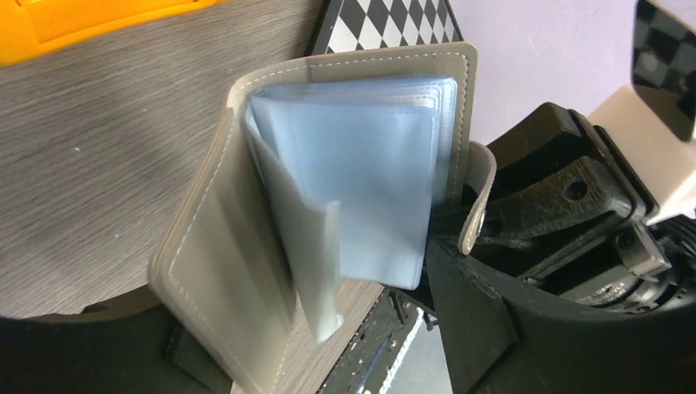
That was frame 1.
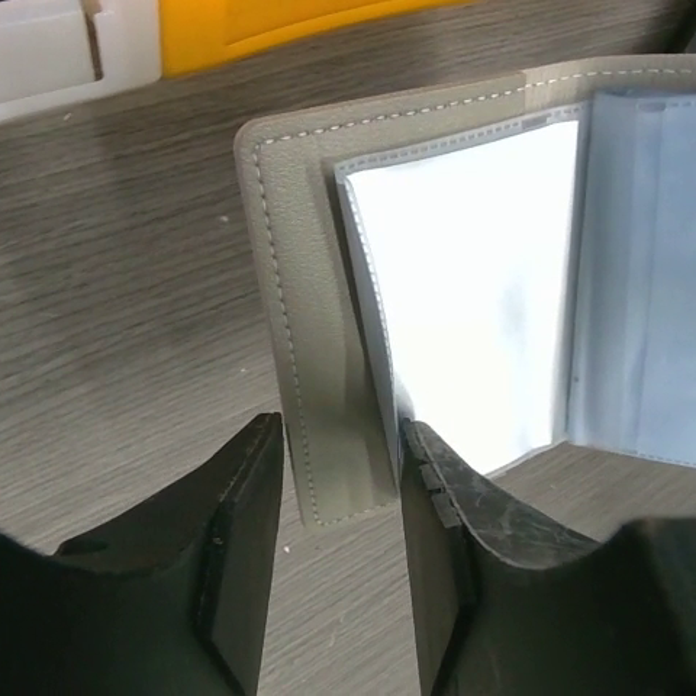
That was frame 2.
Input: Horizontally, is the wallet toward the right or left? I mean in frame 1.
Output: Left.
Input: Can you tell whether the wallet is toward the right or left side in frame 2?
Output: Right.
